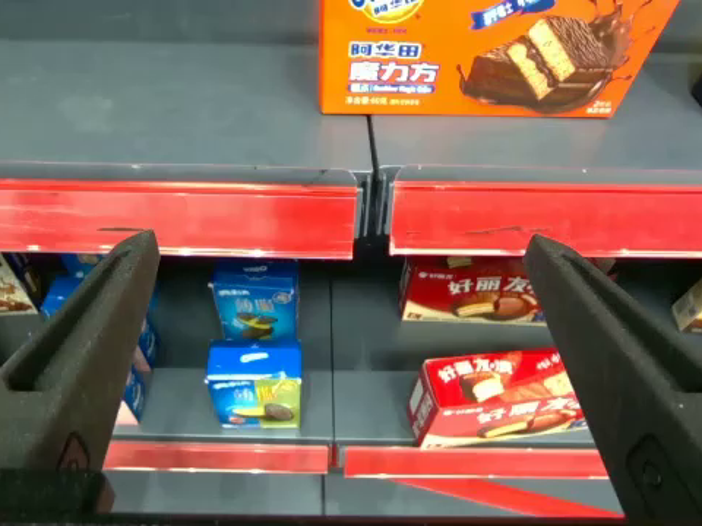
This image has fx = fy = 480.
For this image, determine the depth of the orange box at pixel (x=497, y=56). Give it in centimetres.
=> 26.3
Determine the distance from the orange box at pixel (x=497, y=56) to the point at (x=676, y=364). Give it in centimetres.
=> 21.7
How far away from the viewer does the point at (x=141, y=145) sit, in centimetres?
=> 25.5
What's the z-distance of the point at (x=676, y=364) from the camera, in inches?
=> 3.5
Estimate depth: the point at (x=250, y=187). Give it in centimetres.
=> 24.7
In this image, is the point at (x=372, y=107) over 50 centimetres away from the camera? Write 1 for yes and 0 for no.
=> 0
